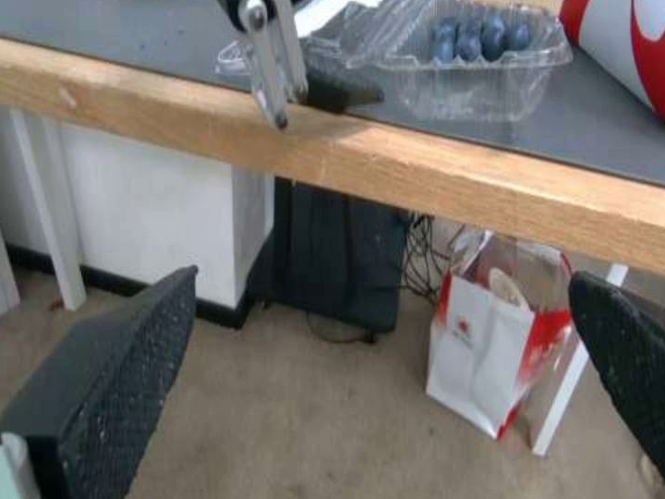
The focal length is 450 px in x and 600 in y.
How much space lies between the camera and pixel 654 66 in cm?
33.3

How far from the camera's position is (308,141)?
0.249m

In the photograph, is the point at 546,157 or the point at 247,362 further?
the point at 247,362

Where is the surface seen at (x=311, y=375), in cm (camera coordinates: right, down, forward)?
(-5.8, 26.4, 123.8)

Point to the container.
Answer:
[463,55]

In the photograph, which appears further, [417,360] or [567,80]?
[417,360]

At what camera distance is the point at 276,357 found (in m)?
1.265

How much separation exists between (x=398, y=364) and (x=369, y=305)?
156mm

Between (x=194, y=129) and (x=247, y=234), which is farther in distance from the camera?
(x=247, y=234)

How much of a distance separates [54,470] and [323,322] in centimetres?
130.8

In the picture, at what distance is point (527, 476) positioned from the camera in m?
1.107

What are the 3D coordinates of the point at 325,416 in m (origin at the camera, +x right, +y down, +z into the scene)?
(-0.018, 0.327, 1.159)

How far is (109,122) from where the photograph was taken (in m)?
0.270

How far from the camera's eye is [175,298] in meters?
0.100

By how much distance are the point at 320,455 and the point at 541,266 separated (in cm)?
70.6

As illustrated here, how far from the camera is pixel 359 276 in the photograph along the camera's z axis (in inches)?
54.21

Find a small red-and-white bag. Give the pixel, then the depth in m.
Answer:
(499, 344), 1.052 m

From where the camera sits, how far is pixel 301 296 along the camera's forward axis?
1346 mm

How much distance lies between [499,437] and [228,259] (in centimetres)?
81.0
